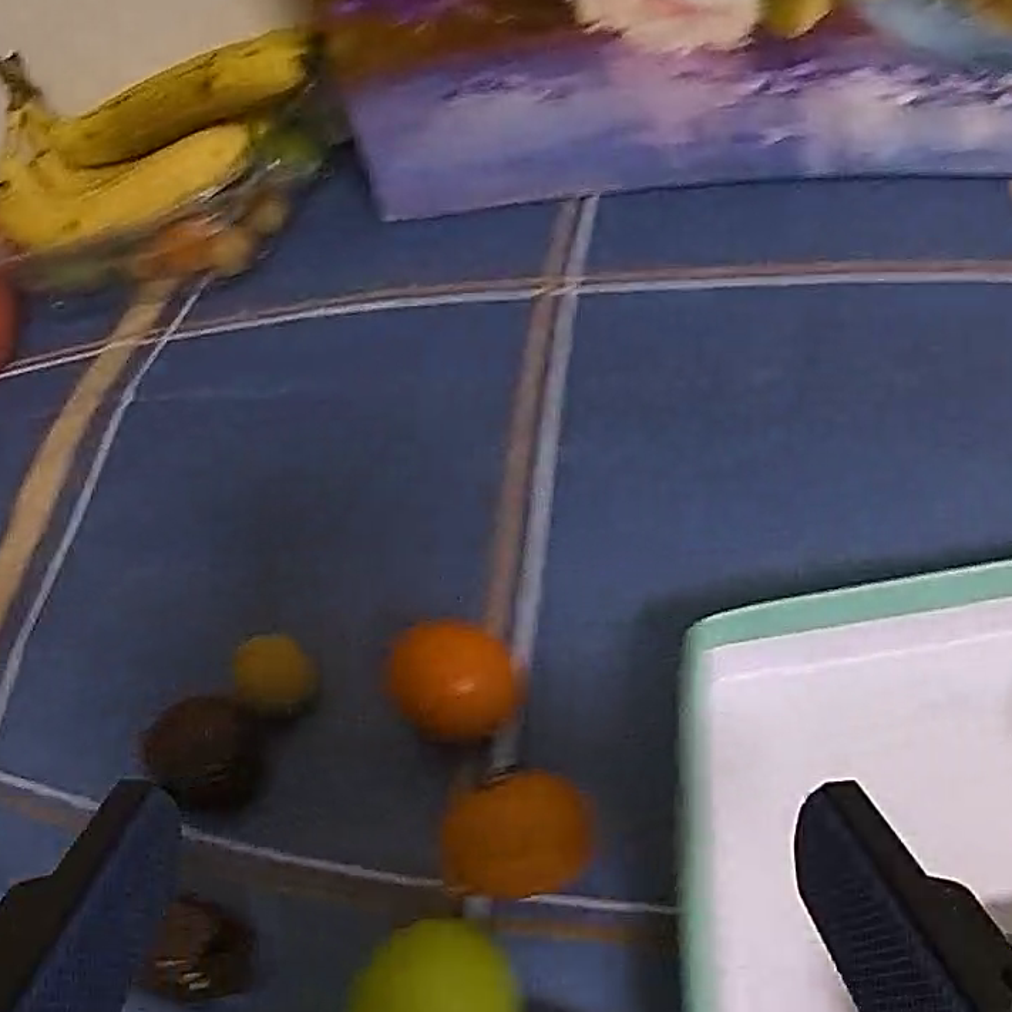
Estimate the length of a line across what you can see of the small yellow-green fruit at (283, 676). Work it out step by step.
Real size ≈ 2.7 cm
Edges: (231, 676), (319, 676)
Apparent size = 319 − 231 = 88 px
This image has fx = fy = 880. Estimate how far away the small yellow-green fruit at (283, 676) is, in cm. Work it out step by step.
Distance from the camera = focal length × real size ÷ apparent size = 880 × 2.7 ÷ 88 = 27.0 cm
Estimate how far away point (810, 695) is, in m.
0.215
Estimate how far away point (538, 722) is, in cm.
23.8
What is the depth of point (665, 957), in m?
0.193
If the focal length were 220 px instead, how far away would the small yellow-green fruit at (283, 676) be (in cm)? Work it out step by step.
Distance from the camera = focal length × real size ÷ apparent size = 220 × 2.7 ÷ 88 = 6.8 cm
